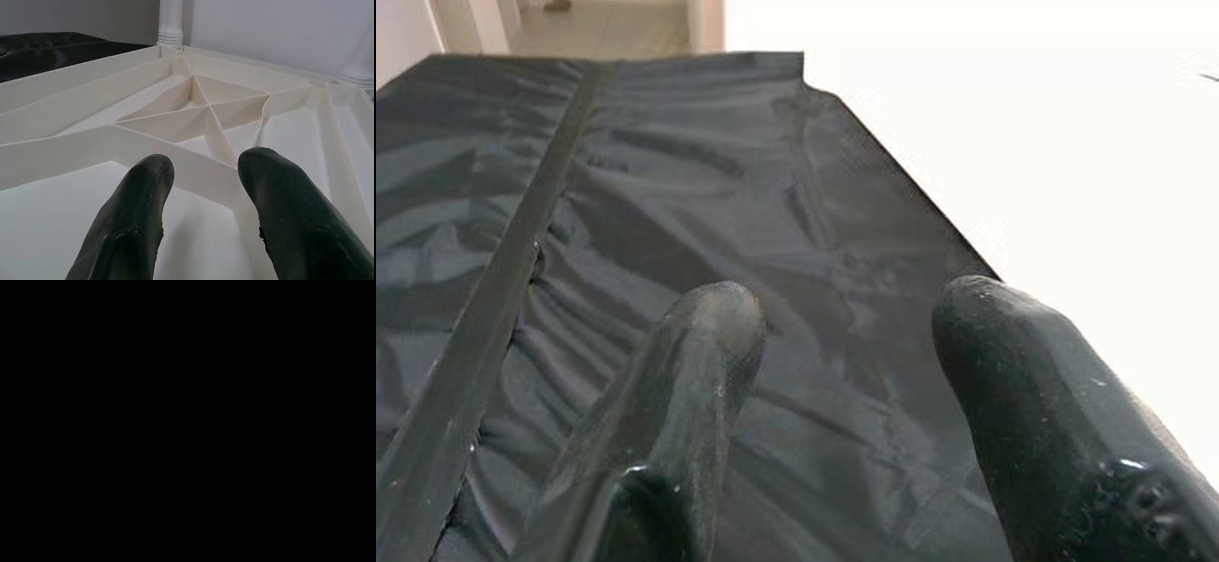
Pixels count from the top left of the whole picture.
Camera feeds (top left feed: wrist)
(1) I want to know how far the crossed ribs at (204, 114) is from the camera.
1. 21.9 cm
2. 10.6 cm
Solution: 1.
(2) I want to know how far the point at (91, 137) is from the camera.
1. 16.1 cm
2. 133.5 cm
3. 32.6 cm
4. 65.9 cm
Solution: 1.
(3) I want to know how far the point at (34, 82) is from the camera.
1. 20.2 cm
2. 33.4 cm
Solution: 1.
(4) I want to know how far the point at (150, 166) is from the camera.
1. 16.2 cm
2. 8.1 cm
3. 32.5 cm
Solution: 2.
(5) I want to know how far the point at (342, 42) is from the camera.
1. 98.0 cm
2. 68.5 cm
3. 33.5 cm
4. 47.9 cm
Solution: 3.
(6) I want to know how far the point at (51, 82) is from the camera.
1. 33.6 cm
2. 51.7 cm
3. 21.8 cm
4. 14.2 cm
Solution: 3.
